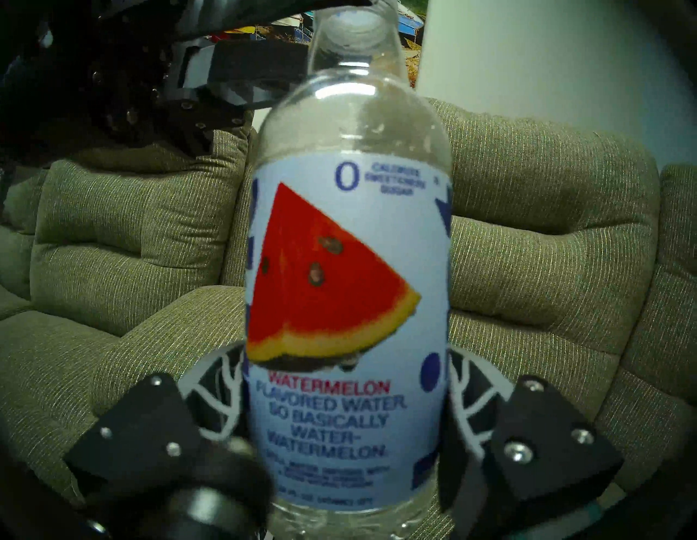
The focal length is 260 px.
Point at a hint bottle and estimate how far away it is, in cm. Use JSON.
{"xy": [347, 362], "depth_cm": 6.1}
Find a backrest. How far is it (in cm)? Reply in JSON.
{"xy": [134, 222], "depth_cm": 55.3}
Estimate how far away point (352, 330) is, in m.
0.06
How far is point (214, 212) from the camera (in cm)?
60.2
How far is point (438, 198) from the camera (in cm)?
7.3
